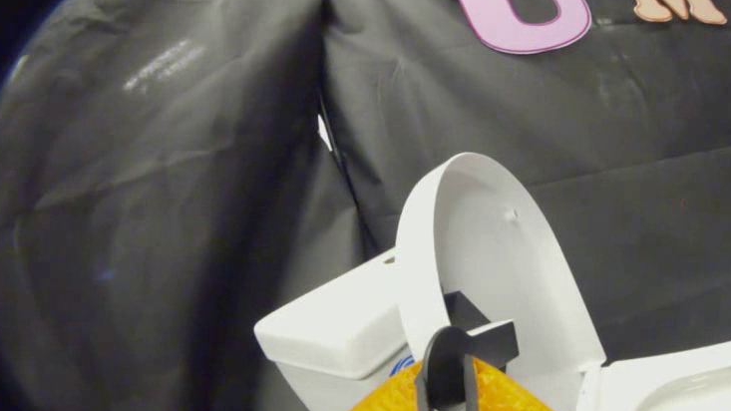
- How distant is the surface at [585, 290] from the surface at [368, 193]?
- about 20.0 inches
- Checking: how far is the surface at [368, 193] from my camera right now?
- about 26.0 inches
- I'd like the distance from the camera to the surface at [365, 182].
- about 26.0 inches
- How far back from the lens is the surface at [263, 132]?
- about 19.8 inches
